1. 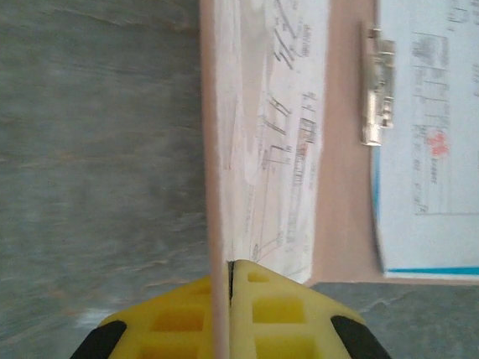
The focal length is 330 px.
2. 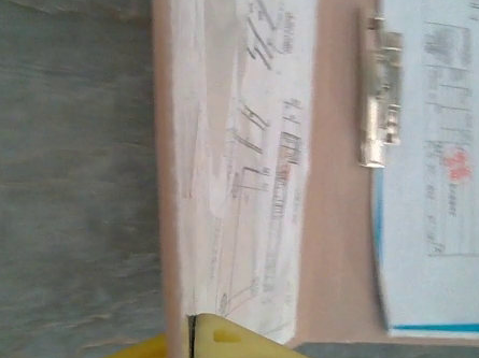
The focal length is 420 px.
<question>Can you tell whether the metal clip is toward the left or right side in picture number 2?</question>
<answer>right</answer>
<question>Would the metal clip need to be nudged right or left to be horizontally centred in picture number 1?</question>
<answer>left</answer>
